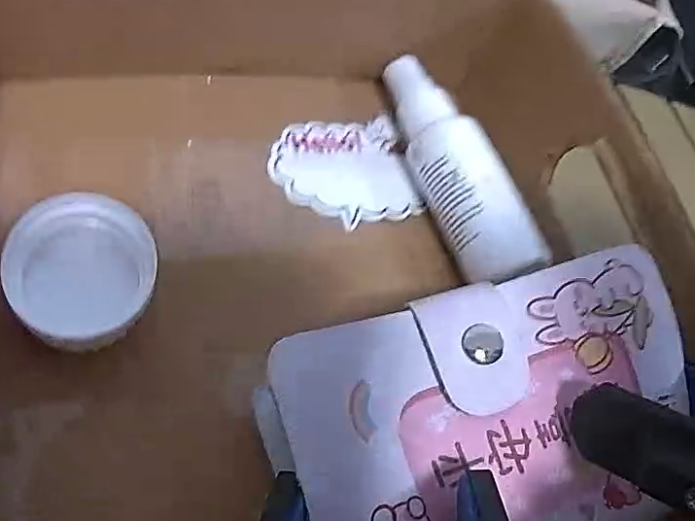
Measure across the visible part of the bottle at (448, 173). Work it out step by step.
Physical size ≈ 2.8 cm
Endpoints: (420, 189), (495, 149)
Size in the image = √((495 − 420)² + (189 − 149)²) = 85 px
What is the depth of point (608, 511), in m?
0.130
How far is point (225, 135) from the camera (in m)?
0.181
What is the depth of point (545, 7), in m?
0.187
